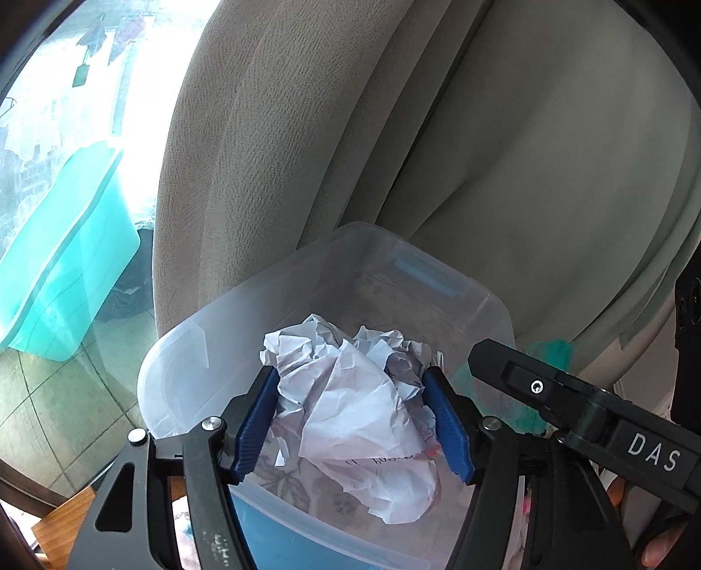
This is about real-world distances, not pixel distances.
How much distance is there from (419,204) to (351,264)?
198mm

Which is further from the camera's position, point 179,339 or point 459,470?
point 179,339

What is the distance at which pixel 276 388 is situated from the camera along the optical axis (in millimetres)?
99

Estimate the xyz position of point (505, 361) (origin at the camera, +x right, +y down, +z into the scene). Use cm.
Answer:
(6.2, 2.4, 9.3)

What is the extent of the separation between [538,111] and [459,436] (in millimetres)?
437

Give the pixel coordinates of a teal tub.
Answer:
(65, 254)

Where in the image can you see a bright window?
(65, 109)

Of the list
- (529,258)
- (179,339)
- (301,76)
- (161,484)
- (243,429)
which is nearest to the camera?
(161,484)

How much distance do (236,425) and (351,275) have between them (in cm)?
25.9

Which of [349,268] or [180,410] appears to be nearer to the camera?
[180,410]

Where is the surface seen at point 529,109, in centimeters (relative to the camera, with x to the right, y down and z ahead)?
(26.7, -28.5, 25.5)

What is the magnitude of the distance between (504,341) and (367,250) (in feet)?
0.58

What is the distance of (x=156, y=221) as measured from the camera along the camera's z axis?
0.12m

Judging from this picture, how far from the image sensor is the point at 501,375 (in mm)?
93

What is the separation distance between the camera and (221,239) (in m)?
0.13

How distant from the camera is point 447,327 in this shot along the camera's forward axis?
31.3 cm

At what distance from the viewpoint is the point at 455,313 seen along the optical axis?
30.2cm

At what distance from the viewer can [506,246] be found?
1.275 feet

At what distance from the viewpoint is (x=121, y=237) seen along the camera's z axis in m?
0.65
